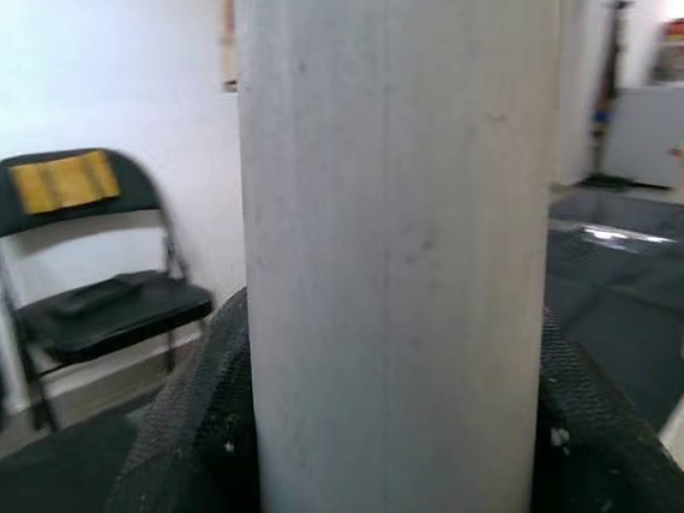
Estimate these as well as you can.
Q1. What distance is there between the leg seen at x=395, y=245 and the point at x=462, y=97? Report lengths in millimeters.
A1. Just about 19 mm.

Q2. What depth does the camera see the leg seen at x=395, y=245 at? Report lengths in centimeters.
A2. 5.5 cm from the camera.

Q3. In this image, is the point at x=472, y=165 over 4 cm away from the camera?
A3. Yes

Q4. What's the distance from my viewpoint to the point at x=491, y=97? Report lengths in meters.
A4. Around 0.057 m.

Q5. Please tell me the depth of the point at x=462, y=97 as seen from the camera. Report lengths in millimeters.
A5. Looks like 56 mm.

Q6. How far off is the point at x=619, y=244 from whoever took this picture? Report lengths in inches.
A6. I'd estimate 22.5 in.

